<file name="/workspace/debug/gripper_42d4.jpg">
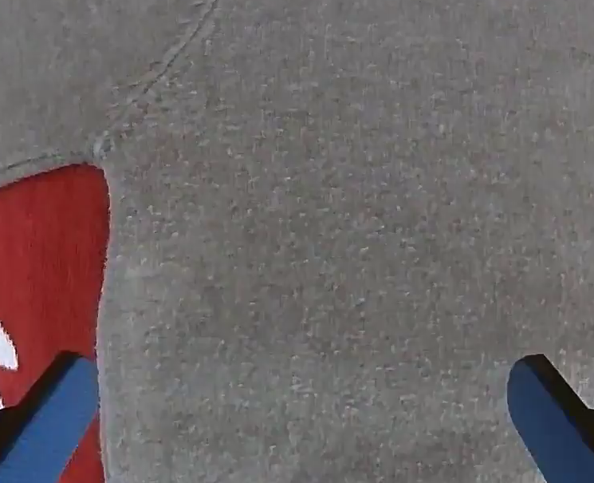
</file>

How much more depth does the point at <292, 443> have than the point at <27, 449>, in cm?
approx. 9.2 centimeters
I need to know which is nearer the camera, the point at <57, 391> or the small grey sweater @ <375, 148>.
the point at <57, 391>
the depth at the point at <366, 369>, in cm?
approx. 16.6 centimeters
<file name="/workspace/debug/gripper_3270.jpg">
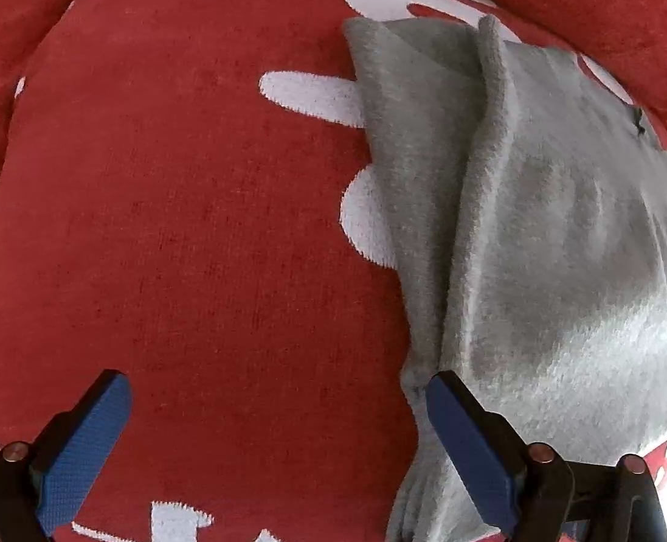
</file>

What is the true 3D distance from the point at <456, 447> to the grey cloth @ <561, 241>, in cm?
approx. 14.1 centimeters
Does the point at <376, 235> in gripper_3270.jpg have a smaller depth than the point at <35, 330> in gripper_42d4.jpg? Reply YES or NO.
YES
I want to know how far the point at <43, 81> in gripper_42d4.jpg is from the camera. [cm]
approx. 18.4 centimeters
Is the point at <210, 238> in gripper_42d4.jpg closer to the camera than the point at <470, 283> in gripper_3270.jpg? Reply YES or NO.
NO
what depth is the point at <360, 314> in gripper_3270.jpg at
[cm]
approx. 14.9 centimeters
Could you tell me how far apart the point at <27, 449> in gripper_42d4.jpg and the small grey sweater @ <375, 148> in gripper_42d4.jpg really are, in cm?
approx. 14.3 centimeters
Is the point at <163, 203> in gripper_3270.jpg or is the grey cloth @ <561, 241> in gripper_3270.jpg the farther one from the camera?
the grey cloth @ <561, 241> in gripper_3270.jpg
